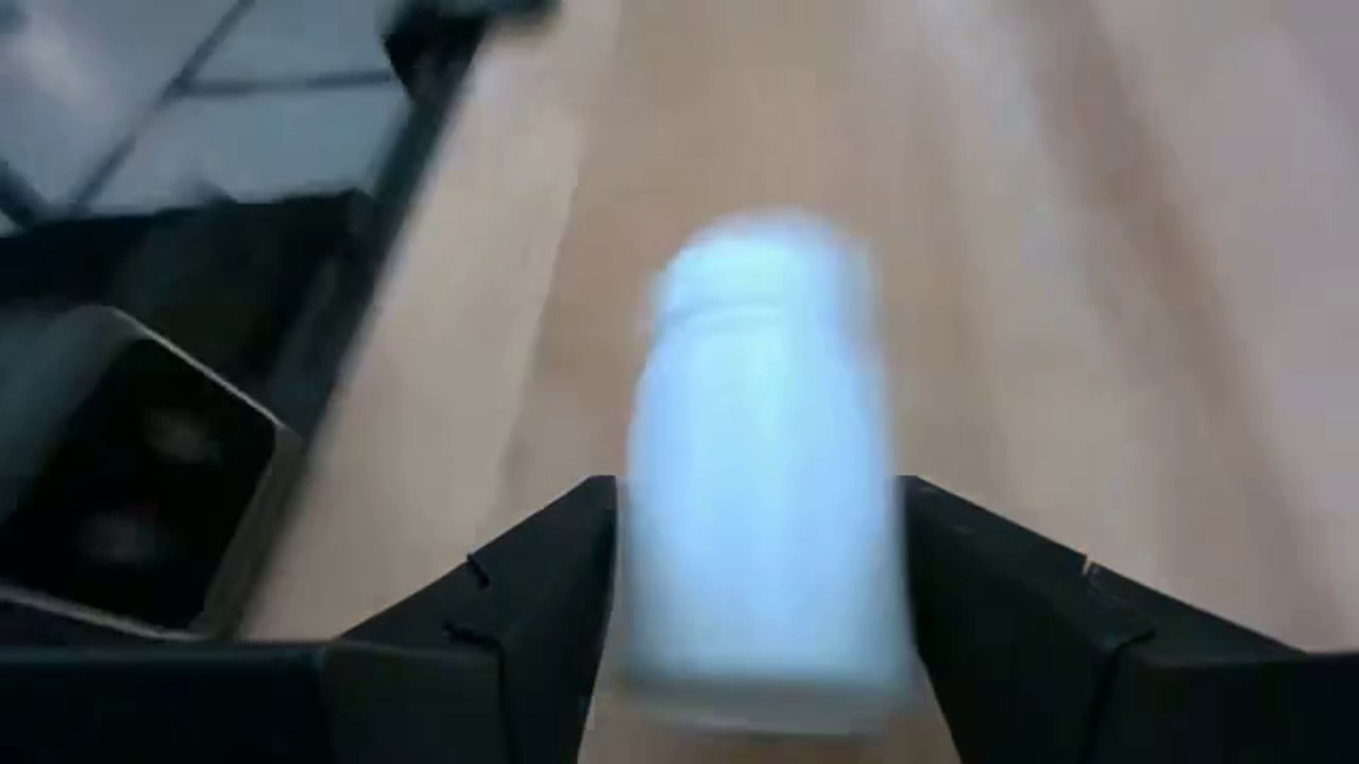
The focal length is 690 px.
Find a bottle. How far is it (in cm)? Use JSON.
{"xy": [761, 540], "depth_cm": 9.1}
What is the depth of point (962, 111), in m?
0.170
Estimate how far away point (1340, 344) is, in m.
0.123
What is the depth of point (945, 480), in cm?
12.0
